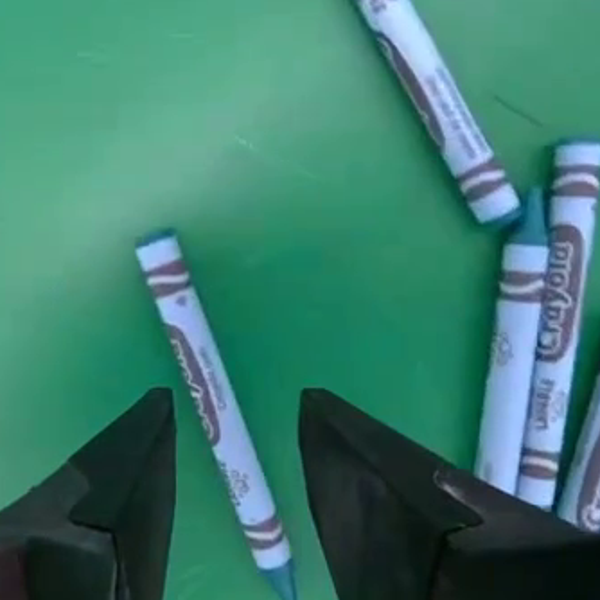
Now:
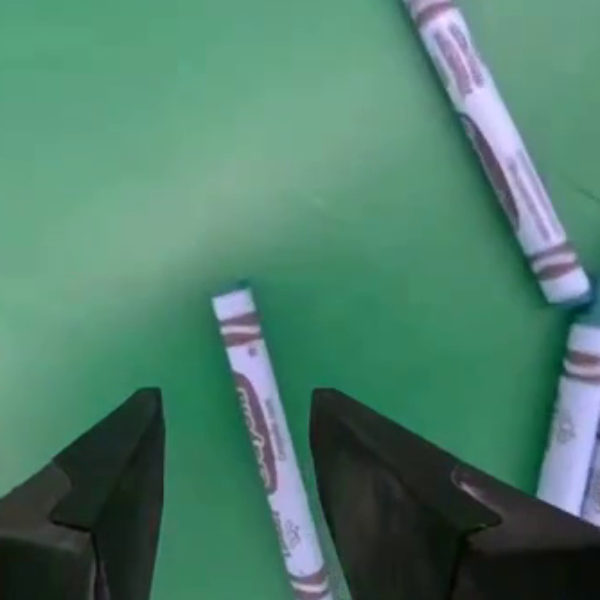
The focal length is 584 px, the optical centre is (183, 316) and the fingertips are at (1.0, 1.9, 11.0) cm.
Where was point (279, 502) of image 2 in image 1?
[224, 452]
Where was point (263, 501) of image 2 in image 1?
[208, 452]
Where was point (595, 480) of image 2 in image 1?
[536, 399]
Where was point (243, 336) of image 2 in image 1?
[171, 286]
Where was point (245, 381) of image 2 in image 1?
[177, 332]
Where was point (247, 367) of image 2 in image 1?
[178, 318]
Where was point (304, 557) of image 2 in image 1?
[254, 506]
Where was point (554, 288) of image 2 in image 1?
[483, 208]
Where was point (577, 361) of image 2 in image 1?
[512, 282]
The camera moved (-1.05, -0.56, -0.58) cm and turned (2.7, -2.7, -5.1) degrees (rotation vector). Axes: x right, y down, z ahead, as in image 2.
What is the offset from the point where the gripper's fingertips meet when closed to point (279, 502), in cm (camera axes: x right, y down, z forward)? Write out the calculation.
Match in image 1: (224, 452)
Lens distortion: small
With the camera's turn undone = (224, 452) rotated by (-2.7, 2.7, 5.1) degrees = (239, 486)
Shift in x = 239 − 279 = -40 px
Pixels from centre = 239 − 183 = 56 px
Depth = (focal length × move right − pixels from centre × move ahead) ÷ shift = (584 × (-1.05) − 56 × (-0.58)) ÷ (-40) = (-613.2 − (-32.48)) ÷ (-40) = -580.72 ÷ (-40) = 14.5 cm
Right of the camera = (x − centre x) × depth ÷ focal length = (279 − 183) × 14.5 ÷ 584 = 2.4 cm
Down from the camera = (y − centre y) × depth ÷ focal length = (502 − 316) × 14.5 ÷ 584 = 4.6 cm
From the fingertips = (right, down, depth) − fingertips = (2.4, 4.6, 14.5) − (1.0, 1.9, 11.0) = (1.4, 2.7, 3.5) cm
Between the fingers? no
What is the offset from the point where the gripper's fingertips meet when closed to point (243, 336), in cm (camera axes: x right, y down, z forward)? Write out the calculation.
Match in image 1: (171, 286)
Lens distortion: small
With the camera's turn undone = (171, 286) rotated by (-2.7, 2.7, 5.1) degrees = (200, 314)
Shift in x = 200 − 243 = -43 px
Pixels from centre = 200 − 183 = 17 px
Depth = (focal length × move right − pixels from centre × move ahead) ÷ shift = (584 × (-1.05) − 17 × (-0.58)) ÷ (-43) = (-613.2 − (-9.86)) ÷ (-43) = -603.34 ÷ (-43) = 14.0 cm
Right of the camera = (x − centre x) × depth ÷ focal length = (243 − 183) × 14.0 ÷ 584 = 1.4 cm
Down from the camera = (y − centre y) × depth ÷ focal length = (336 − 316) × 14.0 ÷ 584 = 0.5 cm
From the fingertips = (right, down, depth) − fingertips = (1.4, 0.5, 14.0) − (1.0, 1.9, 11.0) = (0.4, -1.4, 3.0) cm
Between the fingers? no
